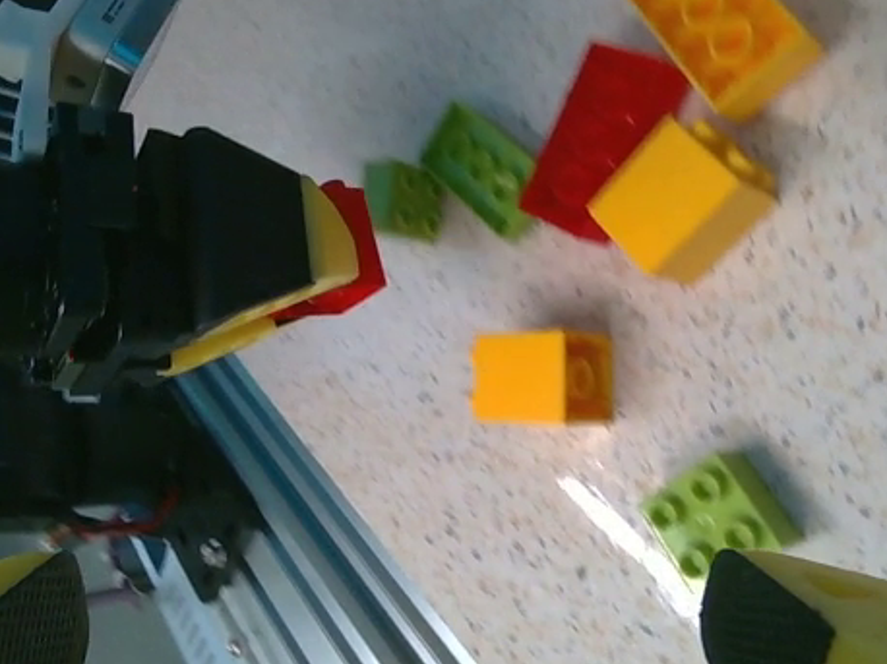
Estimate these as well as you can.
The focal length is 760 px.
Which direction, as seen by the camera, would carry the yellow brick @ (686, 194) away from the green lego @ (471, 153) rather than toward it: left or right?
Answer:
right
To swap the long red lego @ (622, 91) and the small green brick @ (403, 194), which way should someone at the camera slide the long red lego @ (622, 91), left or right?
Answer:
left
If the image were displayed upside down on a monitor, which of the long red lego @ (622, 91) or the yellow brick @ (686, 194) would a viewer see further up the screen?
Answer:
the yellow brick
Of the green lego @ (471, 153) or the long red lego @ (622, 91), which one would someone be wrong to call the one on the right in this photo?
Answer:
the green lego
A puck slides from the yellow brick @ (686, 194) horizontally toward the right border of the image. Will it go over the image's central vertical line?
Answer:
no
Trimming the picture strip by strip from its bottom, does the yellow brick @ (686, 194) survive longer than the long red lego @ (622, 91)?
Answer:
no
